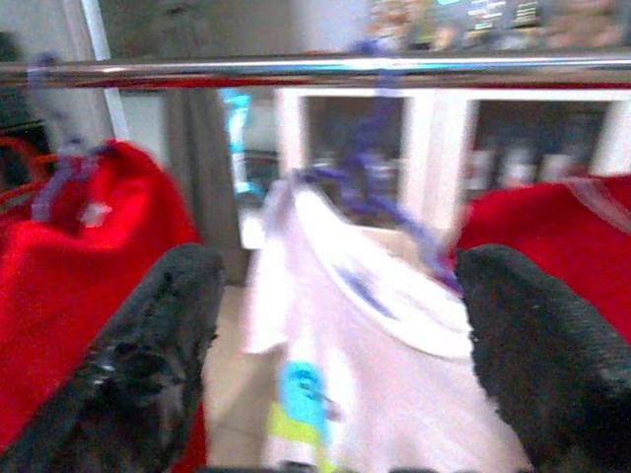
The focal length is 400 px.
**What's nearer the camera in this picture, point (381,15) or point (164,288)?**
point (164,288)

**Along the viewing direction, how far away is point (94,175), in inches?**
15.1

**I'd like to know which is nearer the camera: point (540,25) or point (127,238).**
point (127,238)

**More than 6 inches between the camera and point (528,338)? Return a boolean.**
false

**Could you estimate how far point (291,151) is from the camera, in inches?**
36.5

